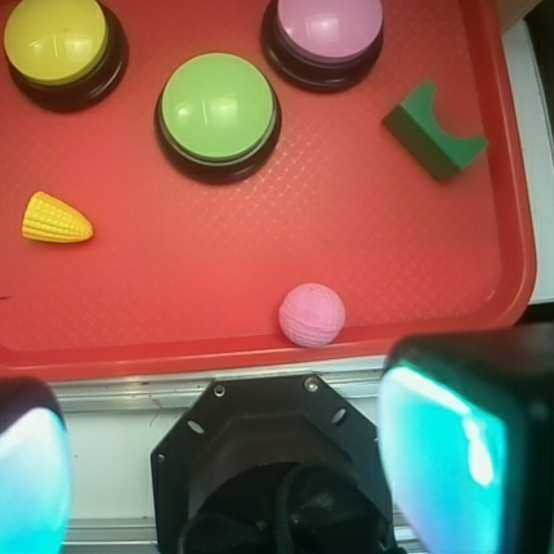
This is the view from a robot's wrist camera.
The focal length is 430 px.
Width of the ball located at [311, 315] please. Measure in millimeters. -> 46mm
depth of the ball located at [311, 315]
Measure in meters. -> 0.284m
